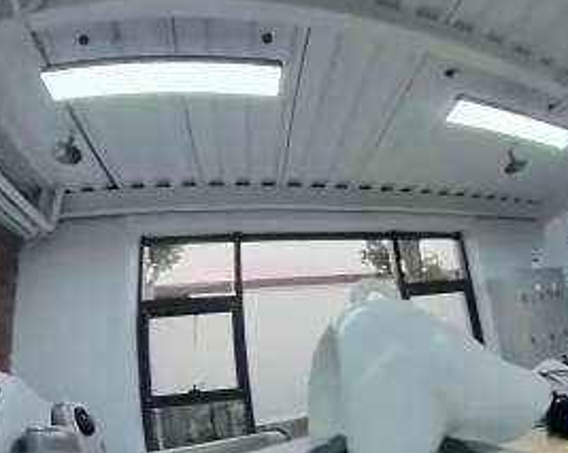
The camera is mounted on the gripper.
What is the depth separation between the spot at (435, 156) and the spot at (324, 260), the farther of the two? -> 0.54 metres.
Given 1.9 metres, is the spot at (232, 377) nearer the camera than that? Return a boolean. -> False
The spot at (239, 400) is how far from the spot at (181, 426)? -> 0.54 metres.
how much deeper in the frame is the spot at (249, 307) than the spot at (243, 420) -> 0.41 metres.
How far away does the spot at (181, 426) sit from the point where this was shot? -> 2.51 metres.
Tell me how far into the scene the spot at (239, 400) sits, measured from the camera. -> 2.63 metres.
